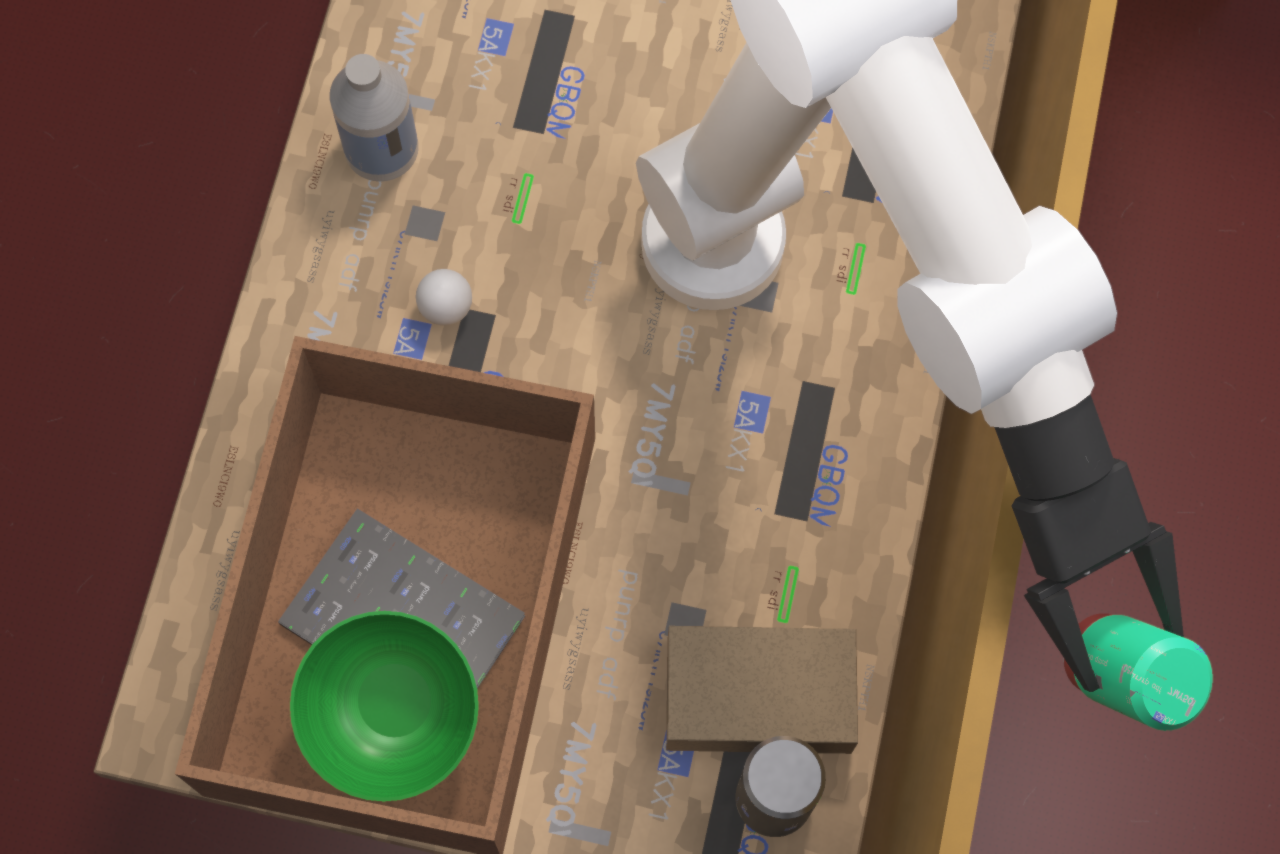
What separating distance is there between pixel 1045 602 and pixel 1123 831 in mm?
1065

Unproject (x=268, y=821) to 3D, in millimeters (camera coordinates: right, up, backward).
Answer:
(-424, -451, -2415)

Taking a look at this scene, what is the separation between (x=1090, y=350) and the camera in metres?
2.606

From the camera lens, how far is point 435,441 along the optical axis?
1891 millimetres

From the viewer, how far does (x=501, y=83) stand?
2.007 m

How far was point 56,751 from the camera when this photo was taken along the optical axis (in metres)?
2.438

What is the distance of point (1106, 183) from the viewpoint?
2677 millimetres

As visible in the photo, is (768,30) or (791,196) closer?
(768,30)

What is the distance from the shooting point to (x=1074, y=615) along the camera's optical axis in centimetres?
146.2

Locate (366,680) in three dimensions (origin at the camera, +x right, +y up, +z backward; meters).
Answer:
(-0.233, -0.216, -1.802)

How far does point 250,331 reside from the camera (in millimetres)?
1925

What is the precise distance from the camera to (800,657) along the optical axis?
5.839 feet

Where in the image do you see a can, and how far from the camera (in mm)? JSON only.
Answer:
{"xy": [780, 786], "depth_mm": 1679}

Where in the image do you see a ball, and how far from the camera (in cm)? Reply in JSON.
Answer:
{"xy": [444, 297], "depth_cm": 188.5}

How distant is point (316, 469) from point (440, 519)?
12.1cm

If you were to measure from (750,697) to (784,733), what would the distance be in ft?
0.135

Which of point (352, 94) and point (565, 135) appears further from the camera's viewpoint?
point (565, 135)

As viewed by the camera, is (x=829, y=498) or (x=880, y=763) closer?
(x=829, y=498)

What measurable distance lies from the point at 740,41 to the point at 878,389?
372mm
